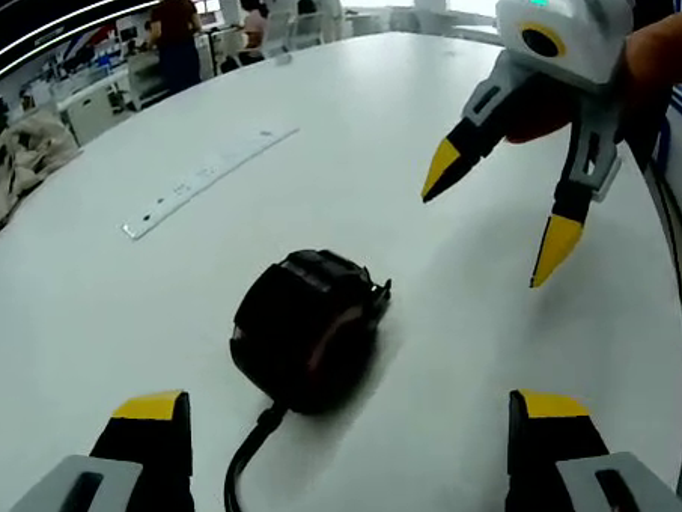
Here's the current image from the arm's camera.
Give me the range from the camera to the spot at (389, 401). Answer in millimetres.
184 mm
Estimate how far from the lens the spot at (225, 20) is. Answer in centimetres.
275.7 cm
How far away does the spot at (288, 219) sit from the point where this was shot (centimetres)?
31.4 cm
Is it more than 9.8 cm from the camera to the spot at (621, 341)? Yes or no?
yes
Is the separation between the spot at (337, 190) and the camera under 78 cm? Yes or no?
yes
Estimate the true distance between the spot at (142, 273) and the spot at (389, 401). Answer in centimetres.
25.7 cm
